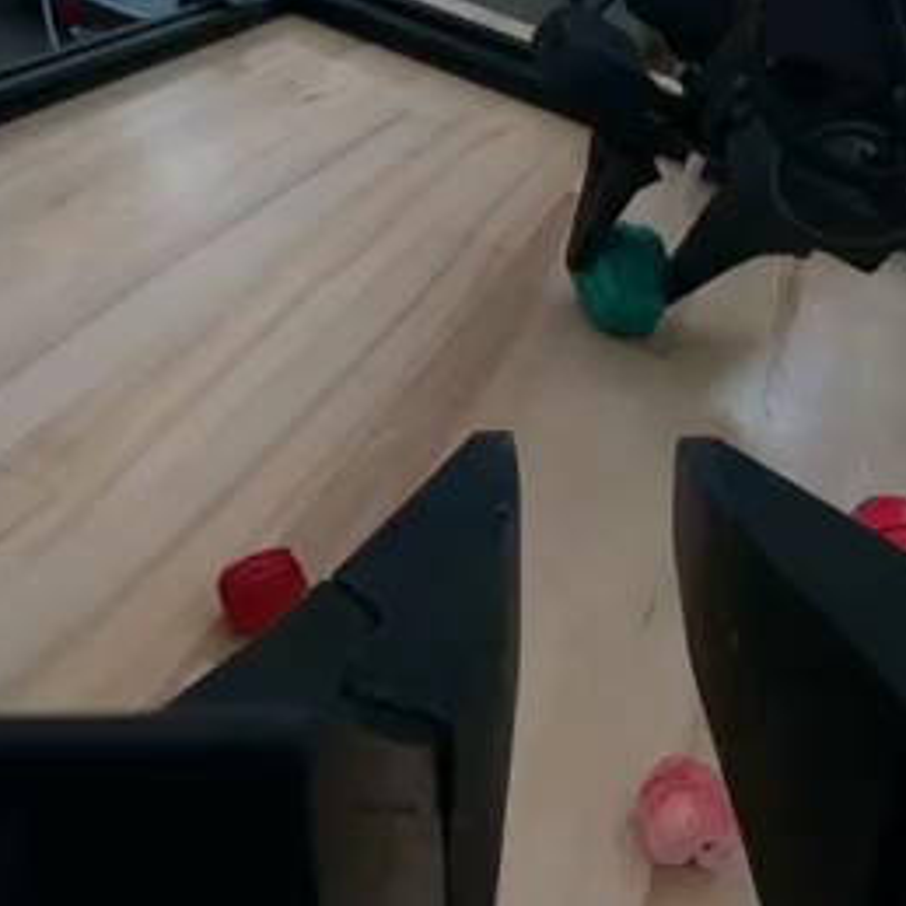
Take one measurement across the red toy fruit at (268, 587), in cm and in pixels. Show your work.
Actual span ≈ 2.4 cm
Endpoints: (225, 609), (303, 570)
Span in pixels = √((303 - 225)² + (609 - 570)²) = 87 px
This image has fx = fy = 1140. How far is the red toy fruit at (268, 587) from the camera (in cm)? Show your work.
Depth = focal length · actual span / span in pixels = 1140 · 2.4 / 87 = 31.4 cm
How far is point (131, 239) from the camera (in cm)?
49.8
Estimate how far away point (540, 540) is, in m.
0.402
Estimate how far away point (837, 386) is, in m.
0.564
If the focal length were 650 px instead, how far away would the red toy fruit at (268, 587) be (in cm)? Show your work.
Depth = focal length · actual span / span in pixels = 650 · 2.4 / 87 = 17.9 cm
